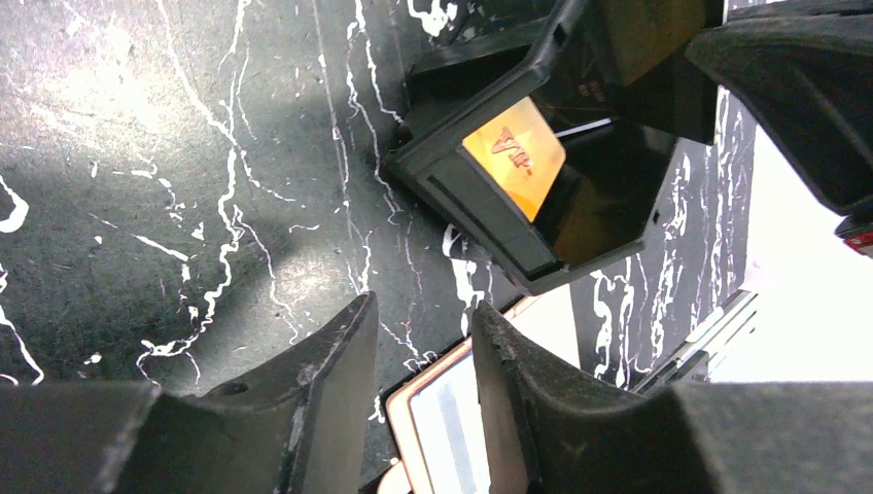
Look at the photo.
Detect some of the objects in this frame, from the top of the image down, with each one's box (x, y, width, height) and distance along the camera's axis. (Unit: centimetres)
1. black open box: [387, 0, 336, 294], 22.1 cm
2. orange card: [462, 97, 104, 124], 22.7 cm

